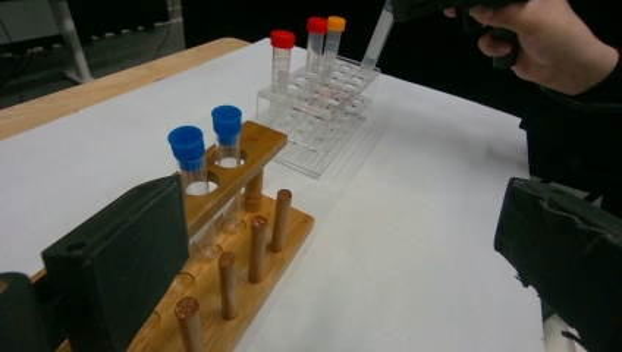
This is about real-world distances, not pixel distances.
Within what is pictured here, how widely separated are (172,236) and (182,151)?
81mm

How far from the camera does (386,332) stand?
217 mm

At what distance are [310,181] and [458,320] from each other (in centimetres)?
17.6

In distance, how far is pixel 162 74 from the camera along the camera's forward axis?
1.676 feet

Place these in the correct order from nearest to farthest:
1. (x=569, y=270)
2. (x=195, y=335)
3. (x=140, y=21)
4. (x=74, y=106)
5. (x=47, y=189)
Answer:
(x=569, y=270) < (x=195, y=335) < (x=47, y=189) < (x=74, y=106) < (x=140, y=21)

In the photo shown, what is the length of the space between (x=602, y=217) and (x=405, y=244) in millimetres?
223

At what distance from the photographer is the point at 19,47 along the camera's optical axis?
1.715m

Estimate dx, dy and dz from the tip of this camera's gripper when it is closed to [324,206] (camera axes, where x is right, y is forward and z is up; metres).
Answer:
(0.004, 0.190, -0.021)

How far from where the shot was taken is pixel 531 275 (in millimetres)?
75

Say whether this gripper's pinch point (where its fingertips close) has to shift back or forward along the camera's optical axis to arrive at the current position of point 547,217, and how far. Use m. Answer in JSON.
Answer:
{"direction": "back", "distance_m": 0.043}

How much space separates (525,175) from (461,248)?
0.180 meters

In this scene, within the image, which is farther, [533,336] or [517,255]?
[533,336]

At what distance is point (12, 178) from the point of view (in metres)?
0.277

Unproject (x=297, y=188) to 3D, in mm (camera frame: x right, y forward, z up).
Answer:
(-14, 317, -12)

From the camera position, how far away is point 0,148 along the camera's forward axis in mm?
302

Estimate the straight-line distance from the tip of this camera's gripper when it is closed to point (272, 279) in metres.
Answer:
0.130

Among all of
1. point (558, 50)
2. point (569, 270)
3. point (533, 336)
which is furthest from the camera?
point (558, 50)

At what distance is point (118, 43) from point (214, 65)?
2046 millimetres

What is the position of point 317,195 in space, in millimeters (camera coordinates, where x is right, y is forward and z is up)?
(6, 312, -19)

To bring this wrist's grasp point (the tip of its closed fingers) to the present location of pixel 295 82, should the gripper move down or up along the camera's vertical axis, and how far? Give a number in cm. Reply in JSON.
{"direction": "up", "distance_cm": 10.7}

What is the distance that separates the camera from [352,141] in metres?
0.396

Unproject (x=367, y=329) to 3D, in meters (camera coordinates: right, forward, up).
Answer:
(0.039, 0.217, -0.104)

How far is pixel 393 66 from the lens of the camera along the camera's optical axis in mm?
903

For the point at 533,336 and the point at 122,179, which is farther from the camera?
the point at 122,179

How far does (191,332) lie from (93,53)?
7.660 feet

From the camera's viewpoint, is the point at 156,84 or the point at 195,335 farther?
the point at 156,84

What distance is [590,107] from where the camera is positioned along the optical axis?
337mm
